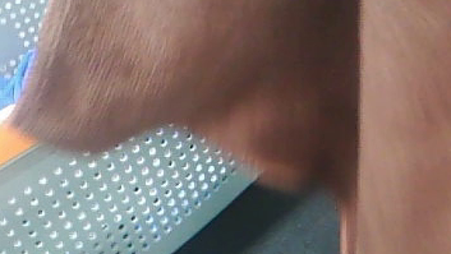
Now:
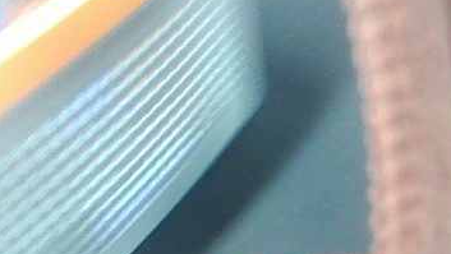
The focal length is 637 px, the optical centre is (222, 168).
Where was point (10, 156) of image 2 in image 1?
[25, 191]
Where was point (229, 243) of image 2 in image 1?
out of view
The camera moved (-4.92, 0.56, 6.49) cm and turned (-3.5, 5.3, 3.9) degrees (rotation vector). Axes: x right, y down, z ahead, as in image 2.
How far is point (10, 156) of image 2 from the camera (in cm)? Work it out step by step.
Match in image 1: (25, 191)
Lens distortion: small
With the camera's turn undone = (25, 191) rotated by (3.5, -5.3, -3.9) degrees = (-41, 168)
Parallax in x = -41 - 10 = -51 px
Pixels from centre = -41 - 222 = -263 px
Depth = (focal length * move right - pixels from centre * move ahead) / parallax = (637 * (-4.92) - (-263) * 6.49) / (-51) = (-3134.04 - (-1706.87)) / (-51) = -1427.17 / (-51) = 28.0 cm
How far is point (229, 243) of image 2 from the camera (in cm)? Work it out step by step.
Match in image 1: out of view, so can't triangulate
Depth ~ 42.1 cm
